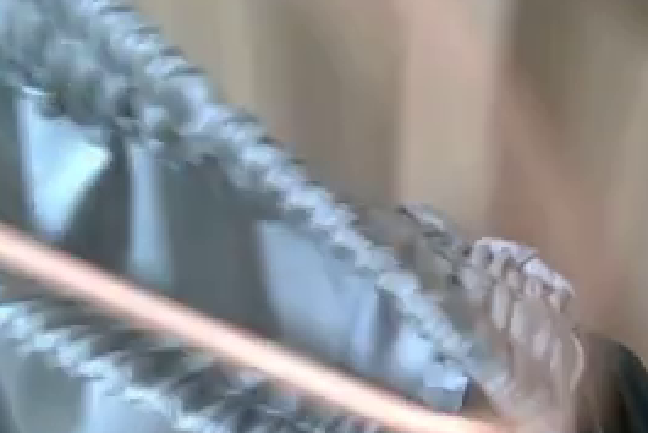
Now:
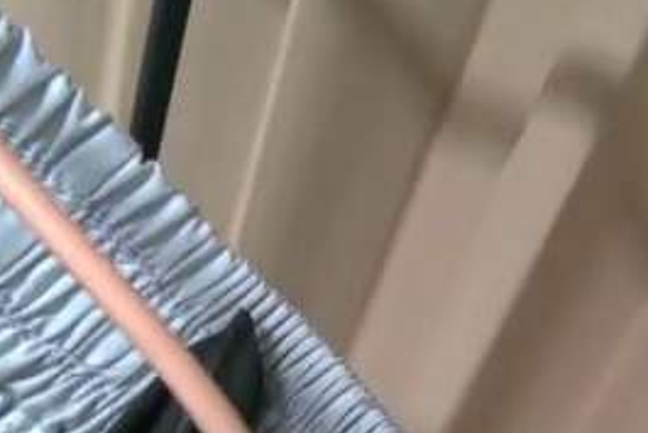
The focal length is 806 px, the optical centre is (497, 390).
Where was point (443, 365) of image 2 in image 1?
[457, 198]
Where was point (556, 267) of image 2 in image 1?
[524, 55]
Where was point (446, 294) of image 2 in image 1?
[434, 125]
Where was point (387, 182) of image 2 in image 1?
[342, 32]
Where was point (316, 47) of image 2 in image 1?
out of view
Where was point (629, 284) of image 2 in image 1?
[599, 43]
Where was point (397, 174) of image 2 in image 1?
[347, 20]
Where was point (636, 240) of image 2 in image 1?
out of view
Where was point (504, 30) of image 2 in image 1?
out of view
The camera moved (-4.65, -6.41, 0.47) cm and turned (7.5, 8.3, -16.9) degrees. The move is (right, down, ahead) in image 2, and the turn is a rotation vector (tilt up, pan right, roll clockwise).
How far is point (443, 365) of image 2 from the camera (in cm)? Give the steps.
In image 1: (457, 198)
Lens distortion: small
With the camera's turn undone = (457, 198) rotated by (-7.5, -8.3, 16.9) degrees = (384, 283)
Disparity in y = 283 − 365 = -82 px
Pixels from centre = 283 − 390 = -107 px
Depth = (focal length × move down − pixels from centre × move ahead) / disparity = (806 × (-6.41) − (-107) × 0.47) / (-82) = (-5166.46 − (-50.29)) / (-82) = -5116.17 / (-82) = 62.4 cm
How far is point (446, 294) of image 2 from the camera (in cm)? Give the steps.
In image 1: (434, 125)
Lens distortion: small
With the camera's turn undone = (434, 125) rotated by (-7.5, -8.3, 16.9) degrees = (384, 210)
Disparity in y = 210 − 294 = -84 px
Pixels from centre = 210 − 390 = -180 px
Depth = (focal length × move down − pixels from centre × move ahead) / disparity = (806 × (-6.41) − (-180) × 0.47) / (-84) = (-5166.46 − (-84.6)) / (-84) = -5081.86 / (-84) = 60.5 cm
